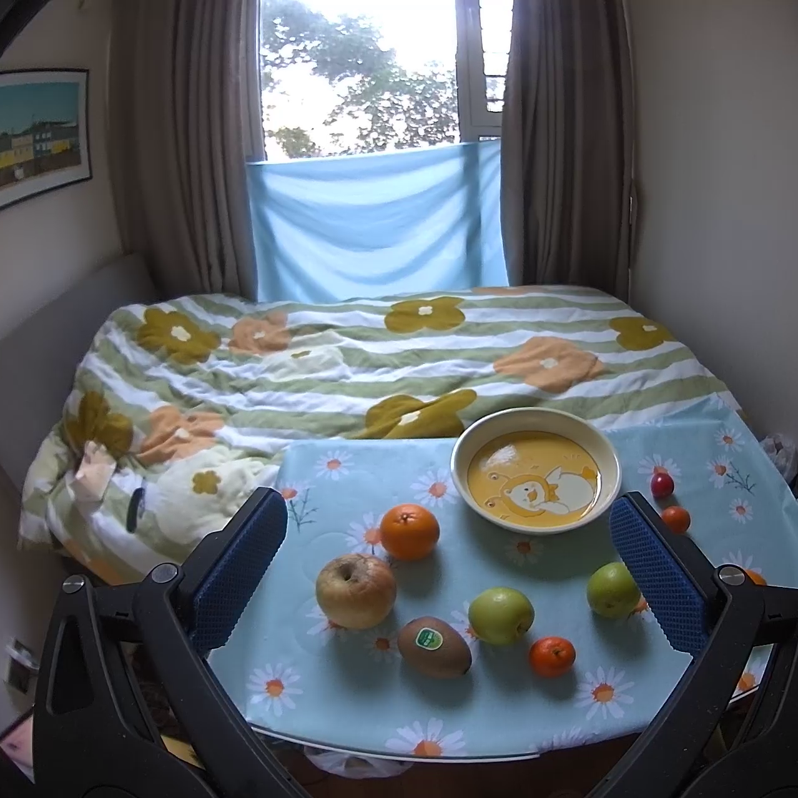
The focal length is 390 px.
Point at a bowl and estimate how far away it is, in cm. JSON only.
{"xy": [547, 486], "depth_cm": 43.2}
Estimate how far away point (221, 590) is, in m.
0.068
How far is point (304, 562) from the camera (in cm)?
35.7
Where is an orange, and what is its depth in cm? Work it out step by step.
Position in the image: (409, 531)
Edge pixels: (379, 532), (439, 532)
Size in the image = 439 - 379 = 60 px
Actual size ≈ 5.8 cm
Depth = focal length × actual size / size in the image = 390 × 5.8 / 60 = 37.7 cm
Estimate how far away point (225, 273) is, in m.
1.411
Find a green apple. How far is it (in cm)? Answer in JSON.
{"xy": [502, 612], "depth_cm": 26.8}
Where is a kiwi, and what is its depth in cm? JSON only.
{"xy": [429, 644], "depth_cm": 25.7}
